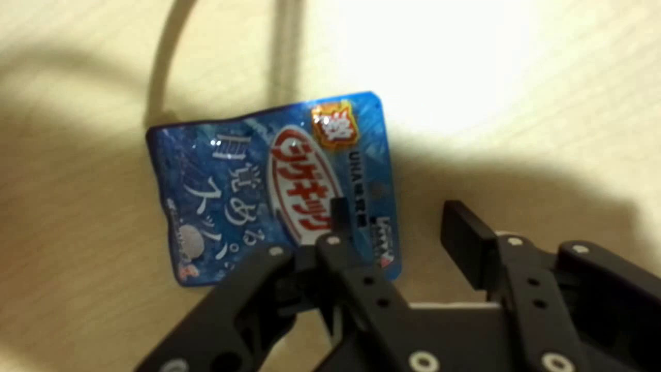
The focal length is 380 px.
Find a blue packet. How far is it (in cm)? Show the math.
Location: (248, 191)
Endpoints: (167, 220), (392, 183)
Apparent size = √((392 − 167)² + (220 − 183)²) = 228 px
Physical size ≈ 11.5 cm
Distance from the camera = focal length × physical size ÷ apparent size = 380 × 11.5 ÷ 228 = 19.2 cm
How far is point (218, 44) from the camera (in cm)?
18.4
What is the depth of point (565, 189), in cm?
16.2
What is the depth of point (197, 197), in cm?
18.9
